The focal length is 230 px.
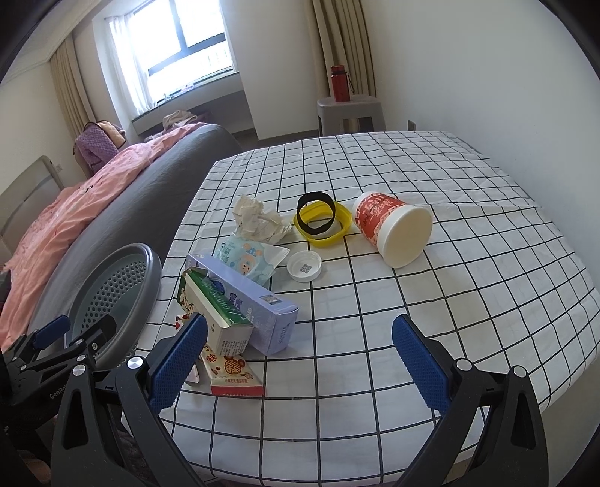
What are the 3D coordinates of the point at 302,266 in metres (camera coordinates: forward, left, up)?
(0.272, -0.003, -0.019)

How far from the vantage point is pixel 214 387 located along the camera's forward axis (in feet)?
0.48

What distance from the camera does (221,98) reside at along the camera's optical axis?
190.3cm

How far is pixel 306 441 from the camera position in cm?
13.6

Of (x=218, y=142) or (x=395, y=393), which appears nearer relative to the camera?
(x=395, y=393)

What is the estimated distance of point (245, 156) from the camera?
0.58m

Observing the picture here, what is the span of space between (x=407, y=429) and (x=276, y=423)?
107 millimetres

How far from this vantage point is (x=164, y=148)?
0.80m

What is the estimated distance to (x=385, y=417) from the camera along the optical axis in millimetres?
138

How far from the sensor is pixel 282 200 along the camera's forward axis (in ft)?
1.26

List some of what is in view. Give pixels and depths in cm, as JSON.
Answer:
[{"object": "wet-wipe pack", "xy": [251, 259], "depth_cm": 25.6}, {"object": "green-and-white carton", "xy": [218, 318], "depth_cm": 16.6}, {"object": "checked tabletop", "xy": [431, 318], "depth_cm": 19.1}, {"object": "flat red snack packet", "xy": [232, 375], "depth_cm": 17.3}, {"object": "lilac box", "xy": [258, 311], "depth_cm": 18.4}, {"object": "white cap", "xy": [305, 266], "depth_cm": 27.2}]

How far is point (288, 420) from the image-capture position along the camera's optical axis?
15.2cm

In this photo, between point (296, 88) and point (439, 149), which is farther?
point (296, 88)

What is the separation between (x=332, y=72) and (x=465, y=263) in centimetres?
100.4

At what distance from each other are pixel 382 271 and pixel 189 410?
252mm

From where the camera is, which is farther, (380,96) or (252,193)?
(380,96)

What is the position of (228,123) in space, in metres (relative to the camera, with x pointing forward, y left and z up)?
(2.160, 0.788, 1.397)

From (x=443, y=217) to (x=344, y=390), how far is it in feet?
0.86
